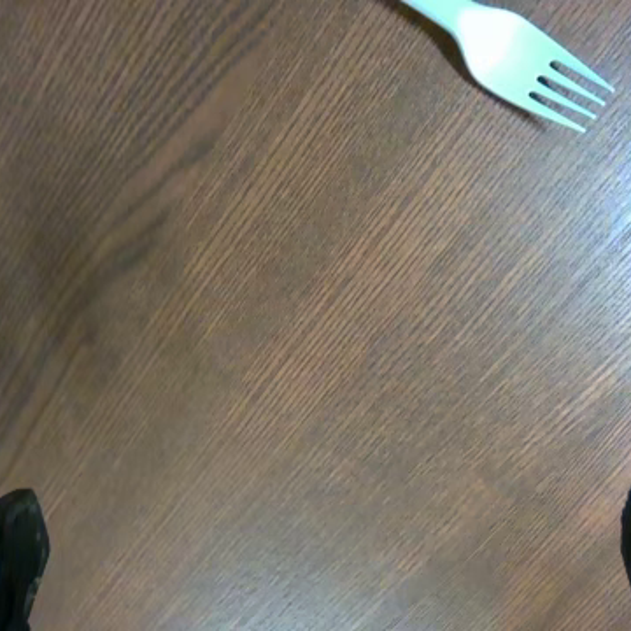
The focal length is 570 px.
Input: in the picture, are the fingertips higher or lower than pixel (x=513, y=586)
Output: higher
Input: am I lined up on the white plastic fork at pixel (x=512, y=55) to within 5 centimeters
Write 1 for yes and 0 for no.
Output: 0
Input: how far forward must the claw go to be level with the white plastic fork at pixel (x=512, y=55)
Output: 15.4 centimeters
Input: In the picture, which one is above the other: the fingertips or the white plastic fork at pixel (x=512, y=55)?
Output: the white plastic fork at pixel (x=512, y=55)
